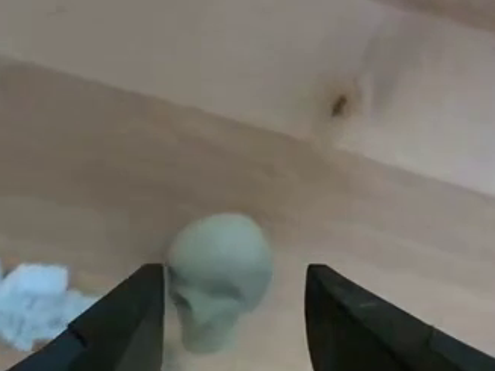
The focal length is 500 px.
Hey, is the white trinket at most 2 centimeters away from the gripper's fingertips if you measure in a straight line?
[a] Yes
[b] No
[b]
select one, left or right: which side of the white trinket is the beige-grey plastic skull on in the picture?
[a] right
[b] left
[a]
